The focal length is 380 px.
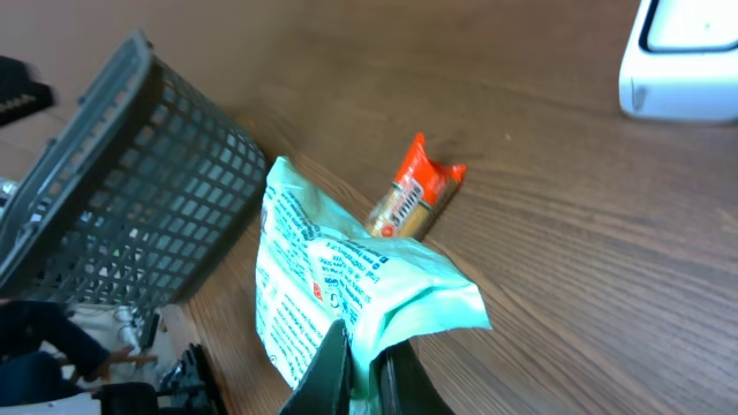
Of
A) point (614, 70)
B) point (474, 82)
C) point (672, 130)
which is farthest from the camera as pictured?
point (474, 82)

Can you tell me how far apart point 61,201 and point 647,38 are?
0.68m

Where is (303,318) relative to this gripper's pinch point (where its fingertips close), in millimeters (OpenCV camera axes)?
(-22, 6, 39)

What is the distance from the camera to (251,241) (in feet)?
2.16

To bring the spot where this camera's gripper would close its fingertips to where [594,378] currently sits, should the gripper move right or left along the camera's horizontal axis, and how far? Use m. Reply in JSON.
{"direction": "right", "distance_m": 0.187}

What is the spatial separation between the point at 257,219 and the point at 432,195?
0.37 meters

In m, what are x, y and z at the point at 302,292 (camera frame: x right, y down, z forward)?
(-0.023, 0.031, 0.135)

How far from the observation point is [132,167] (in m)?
0.51

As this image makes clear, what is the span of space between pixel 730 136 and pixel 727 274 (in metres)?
0.12

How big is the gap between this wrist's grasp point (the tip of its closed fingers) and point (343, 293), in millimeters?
15

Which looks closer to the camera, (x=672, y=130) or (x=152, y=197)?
(x=672, y=130)

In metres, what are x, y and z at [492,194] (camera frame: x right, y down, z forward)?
(0.144, -0.013, 0.423)

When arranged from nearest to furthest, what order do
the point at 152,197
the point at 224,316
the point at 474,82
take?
the point at 474,82 → the point at 152,197 → the point at 224,316

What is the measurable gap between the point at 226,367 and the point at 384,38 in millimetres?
611

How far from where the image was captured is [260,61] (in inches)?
38.08

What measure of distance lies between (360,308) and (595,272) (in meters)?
0.32

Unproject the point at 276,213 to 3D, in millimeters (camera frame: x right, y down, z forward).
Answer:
(-35, 3, 147)

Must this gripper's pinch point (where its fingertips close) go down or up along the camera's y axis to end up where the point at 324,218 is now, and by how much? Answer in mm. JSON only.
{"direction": "up", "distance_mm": 30}

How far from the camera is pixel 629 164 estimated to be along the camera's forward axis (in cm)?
35.3

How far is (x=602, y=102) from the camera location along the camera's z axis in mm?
394

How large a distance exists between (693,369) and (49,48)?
1.14 metres

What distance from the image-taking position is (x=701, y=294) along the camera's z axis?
286mm

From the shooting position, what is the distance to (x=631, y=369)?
29.1 centimetres

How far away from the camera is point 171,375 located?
0.60 m

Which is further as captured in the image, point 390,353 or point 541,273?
point 541,273

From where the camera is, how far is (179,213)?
0.59 meters

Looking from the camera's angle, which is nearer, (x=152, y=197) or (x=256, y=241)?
(x=152, y=197)
